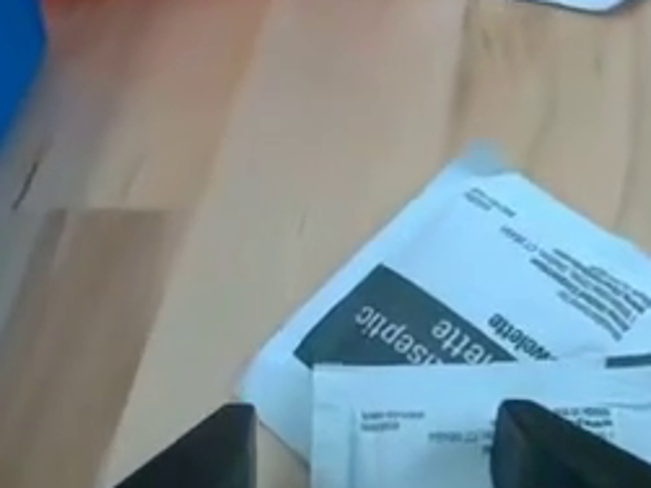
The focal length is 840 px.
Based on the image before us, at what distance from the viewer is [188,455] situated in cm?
8.6

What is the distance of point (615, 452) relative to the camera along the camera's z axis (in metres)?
0.09

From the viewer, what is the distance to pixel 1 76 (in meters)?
0.20

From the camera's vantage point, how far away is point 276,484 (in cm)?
13.4
